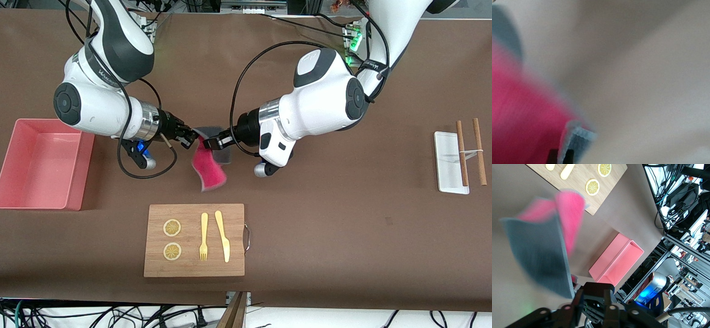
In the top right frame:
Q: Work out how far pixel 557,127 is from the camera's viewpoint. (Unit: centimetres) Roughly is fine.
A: Roughly 18 centimetres from the viewpoint.
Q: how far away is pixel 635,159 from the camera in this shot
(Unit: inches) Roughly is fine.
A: Pixel 635,159 sits about 24 inches away.
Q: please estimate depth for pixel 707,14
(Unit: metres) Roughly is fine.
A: It's 0.38 metres away.
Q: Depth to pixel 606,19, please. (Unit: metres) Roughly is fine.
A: 0.40 metres.
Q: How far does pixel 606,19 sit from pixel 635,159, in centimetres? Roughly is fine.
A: The distance is about 38 centimetres.
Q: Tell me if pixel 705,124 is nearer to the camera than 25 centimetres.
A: No.
